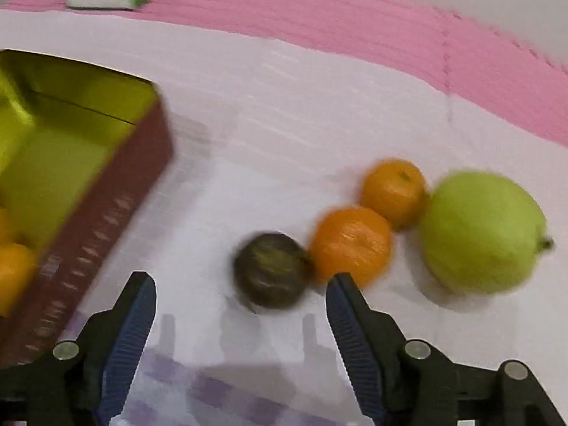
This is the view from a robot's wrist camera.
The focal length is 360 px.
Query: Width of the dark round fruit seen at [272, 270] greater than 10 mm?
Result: Yes
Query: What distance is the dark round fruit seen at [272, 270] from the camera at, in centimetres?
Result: Its depth is about 15.3 cm.
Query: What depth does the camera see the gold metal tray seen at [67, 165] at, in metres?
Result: It's roughly 0.216 m from the lens.
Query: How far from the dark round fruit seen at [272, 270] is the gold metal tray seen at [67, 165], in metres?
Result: I get 0.149 m.
